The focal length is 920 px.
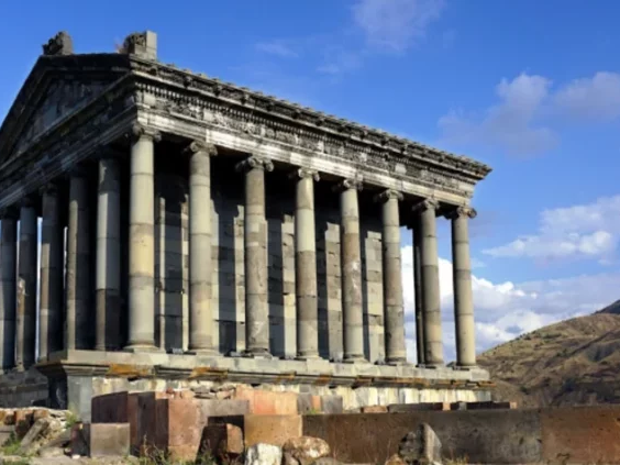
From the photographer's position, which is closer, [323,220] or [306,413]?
[306,413]

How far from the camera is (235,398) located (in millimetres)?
13301

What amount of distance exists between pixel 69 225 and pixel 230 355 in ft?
19.7

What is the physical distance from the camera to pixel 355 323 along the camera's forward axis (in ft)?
90.8

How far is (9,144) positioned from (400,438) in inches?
900

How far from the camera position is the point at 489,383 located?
31.3 m

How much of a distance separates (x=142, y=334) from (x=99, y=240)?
3010mm

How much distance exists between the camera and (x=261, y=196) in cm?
2533

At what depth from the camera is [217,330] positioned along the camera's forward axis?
1033 inches

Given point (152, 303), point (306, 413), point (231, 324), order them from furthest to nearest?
point (231, 324)
point (152, 303)
point (306, 413)

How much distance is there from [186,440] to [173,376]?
9.45m

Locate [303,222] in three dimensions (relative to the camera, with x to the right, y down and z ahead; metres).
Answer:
(-0.18, -0.28, 26.52)

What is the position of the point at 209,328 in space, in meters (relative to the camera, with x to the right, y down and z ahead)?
(-2.53, 2.40, 23.12)

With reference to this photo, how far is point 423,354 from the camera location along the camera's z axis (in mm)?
31323

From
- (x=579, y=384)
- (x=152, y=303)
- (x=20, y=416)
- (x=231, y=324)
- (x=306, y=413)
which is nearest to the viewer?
(x=306, y=413)

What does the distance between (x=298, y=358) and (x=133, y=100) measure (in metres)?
8.29

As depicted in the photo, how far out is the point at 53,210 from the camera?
27301mm

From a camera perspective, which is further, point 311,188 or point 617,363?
point 617,363

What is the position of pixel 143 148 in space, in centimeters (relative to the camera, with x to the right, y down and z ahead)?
(-415, -209, 2282)

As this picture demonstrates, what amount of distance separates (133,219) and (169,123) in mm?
2702

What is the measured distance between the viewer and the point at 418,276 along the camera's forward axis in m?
32.9

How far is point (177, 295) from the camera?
25693mm

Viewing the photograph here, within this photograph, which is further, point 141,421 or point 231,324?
point 231,324
